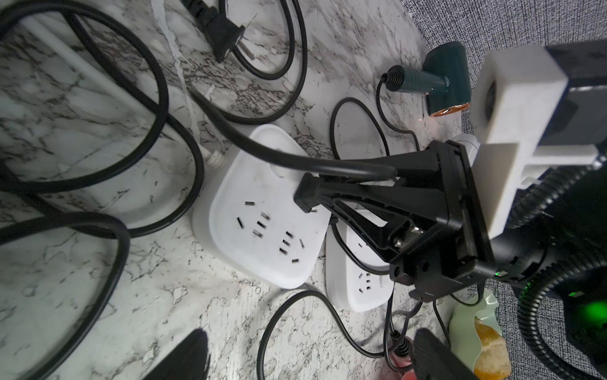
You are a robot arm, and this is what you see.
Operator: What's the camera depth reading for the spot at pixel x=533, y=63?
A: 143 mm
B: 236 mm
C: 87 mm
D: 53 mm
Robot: C
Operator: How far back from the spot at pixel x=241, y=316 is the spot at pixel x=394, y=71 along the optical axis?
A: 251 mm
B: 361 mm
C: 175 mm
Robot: C
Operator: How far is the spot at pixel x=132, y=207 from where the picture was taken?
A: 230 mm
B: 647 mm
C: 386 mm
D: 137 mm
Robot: D
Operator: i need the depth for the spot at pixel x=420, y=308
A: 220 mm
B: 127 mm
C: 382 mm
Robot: C
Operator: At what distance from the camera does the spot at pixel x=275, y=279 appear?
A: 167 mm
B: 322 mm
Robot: A
